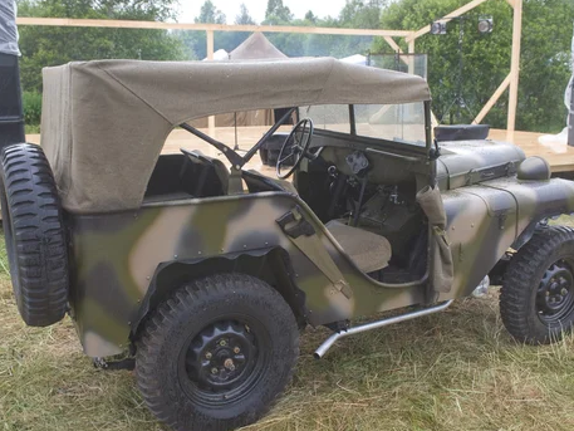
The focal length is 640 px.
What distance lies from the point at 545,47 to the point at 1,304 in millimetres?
20973

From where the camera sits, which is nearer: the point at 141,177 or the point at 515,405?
the point at 141,177

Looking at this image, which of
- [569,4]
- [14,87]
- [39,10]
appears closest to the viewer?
[14,87]

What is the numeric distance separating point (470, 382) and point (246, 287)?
1.39 meters

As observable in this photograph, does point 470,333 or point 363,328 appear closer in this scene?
point 363,328

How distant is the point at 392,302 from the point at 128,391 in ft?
4.64

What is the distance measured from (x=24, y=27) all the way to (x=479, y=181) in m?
25.5

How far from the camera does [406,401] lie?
315 centimetres

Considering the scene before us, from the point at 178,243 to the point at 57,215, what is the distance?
0.49m

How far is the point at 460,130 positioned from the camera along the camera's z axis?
6.37 meters

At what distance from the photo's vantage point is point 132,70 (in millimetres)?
2461

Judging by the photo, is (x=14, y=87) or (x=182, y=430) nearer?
(x=182, y=430)

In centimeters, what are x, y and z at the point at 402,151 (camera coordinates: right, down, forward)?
(63, -35, 348)

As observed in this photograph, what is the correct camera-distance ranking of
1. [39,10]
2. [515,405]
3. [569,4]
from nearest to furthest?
1. [515,405]
2. [569,4]
3. [39,10]

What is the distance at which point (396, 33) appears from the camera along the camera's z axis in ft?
47.9

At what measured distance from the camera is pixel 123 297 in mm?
2568

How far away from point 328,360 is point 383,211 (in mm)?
928

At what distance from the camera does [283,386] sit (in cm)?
299

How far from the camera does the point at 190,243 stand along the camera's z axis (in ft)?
8.68

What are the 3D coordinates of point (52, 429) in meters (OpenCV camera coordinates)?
(-1.07, 0.97, 2.91)

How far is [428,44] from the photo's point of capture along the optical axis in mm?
19496

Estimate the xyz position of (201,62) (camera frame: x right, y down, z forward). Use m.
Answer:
(-0.35, -0.63, 2.62)

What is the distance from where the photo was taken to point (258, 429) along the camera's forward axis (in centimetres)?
289
